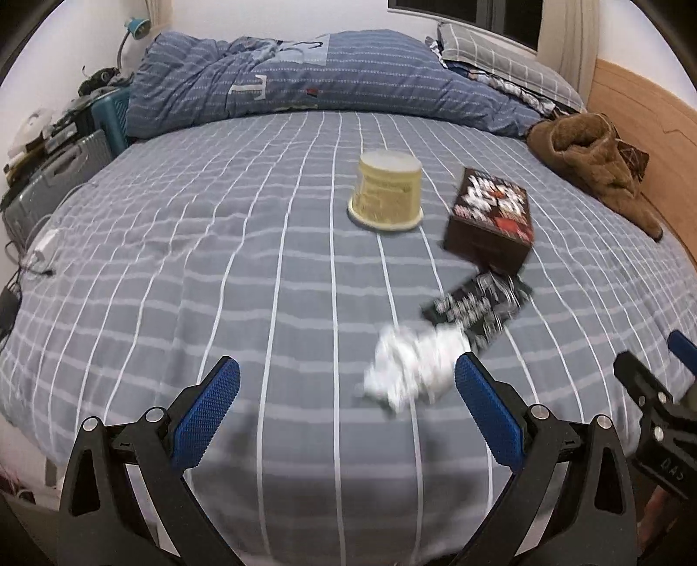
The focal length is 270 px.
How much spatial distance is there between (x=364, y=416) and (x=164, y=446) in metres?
0.126

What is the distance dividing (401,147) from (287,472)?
1.843 ft

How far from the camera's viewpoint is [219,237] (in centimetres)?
26.9

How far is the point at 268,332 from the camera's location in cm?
19.1

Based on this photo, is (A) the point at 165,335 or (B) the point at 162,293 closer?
(A) the point at 165,335

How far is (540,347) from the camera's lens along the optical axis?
7.19 inches

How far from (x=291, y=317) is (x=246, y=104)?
807 mm

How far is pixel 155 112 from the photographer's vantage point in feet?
1.853

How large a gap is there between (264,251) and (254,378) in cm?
13.1

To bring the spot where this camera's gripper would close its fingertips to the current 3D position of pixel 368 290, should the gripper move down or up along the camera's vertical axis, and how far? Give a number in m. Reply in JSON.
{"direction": "up", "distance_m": 0.031}

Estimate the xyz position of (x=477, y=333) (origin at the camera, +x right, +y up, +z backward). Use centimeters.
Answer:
(10.8, -3.9, -19.9)

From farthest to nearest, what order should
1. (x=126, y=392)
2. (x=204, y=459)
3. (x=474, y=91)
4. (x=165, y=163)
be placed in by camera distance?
(x=474, y=91), (x=165, y=163), (x=126, y=392), (x=204, y=459)

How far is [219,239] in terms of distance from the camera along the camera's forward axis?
0.872 ft

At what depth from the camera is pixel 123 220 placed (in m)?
0.304

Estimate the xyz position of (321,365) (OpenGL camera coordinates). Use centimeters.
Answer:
(-1.7, -5.6, -18.1)

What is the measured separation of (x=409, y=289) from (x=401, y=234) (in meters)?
0.076

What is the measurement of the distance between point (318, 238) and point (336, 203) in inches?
2.85

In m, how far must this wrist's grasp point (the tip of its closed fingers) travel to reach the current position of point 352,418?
0.054

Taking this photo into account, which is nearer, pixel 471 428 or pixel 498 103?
pixel 471 428

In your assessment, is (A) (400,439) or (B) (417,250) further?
(B) (417,250)

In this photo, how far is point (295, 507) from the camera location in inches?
4.60

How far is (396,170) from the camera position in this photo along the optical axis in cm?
23.8

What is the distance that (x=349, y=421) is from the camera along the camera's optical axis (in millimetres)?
153

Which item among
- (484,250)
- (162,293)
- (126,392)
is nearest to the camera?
(126,392)

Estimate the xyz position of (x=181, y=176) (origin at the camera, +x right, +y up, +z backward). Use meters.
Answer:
(-0.306, 0.204, -0.401)

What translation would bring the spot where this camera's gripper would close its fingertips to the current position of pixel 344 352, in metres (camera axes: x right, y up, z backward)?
(-0.001, -0.013, -0.060)

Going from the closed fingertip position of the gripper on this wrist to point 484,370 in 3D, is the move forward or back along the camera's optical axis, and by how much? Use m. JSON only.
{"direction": "back", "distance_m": 0.038}
